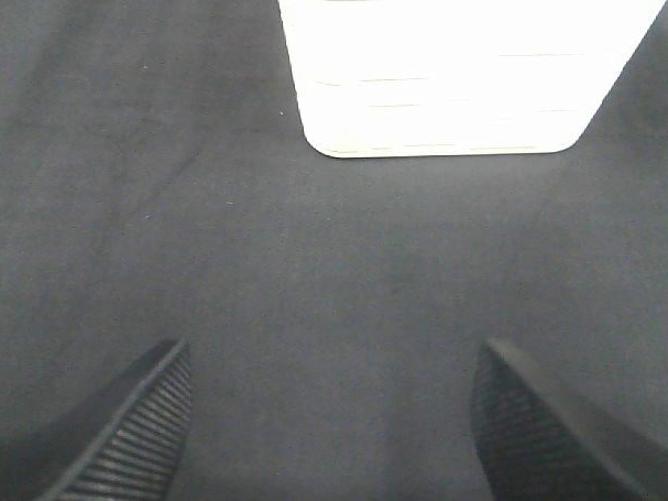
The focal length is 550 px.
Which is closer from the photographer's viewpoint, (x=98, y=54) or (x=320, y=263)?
(x=320, y=263)

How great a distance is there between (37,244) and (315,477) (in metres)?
0.248

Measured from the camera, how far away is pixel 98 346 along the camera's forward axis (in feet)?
1.142

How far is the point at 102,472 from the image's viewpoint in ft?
0.254

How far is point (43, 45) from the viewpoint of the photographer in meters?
0.499

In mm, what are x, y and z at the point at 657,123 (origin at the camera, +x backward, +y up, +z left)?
(-439, 100, -256)

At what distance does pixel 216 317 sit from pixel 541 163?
26.6 cm

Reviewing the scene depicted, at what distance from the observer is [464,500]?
0.983 feet

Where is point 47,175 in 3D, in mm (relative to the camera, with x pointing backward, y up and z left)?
(-420, 57, 218)

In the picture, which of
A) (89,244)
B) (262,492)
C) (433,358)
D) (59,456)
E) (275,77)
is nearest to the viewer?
(59,456)

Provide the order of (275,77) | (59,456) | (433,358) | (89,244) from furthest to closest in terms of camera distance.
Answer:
1. (275,77)
2. (89,244)
3. (433,358)
4. (59,456)

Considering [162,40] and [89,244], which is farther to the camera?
[162,40]

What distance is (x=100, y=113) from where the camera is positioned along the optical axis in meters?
0.454

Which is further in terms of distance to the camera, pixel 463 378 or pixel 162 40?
pixel 162 40

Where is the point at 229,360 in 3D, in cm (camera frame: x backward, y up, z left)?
(-34.2, -6.8, 6.4)

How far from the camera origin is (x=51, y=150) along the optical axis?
43.3 centimetres

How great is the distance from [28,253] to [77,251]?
34mm

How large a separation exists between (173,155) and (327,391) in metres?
0.222

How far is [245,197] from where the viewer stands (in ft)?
1.336

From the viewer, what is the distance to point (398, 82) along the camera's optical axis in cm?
35.1

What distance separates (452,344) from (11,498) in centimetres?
30.5

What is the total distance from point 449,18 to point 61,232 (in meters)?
0.296

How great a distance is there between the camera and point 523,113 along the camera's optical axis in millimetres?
381
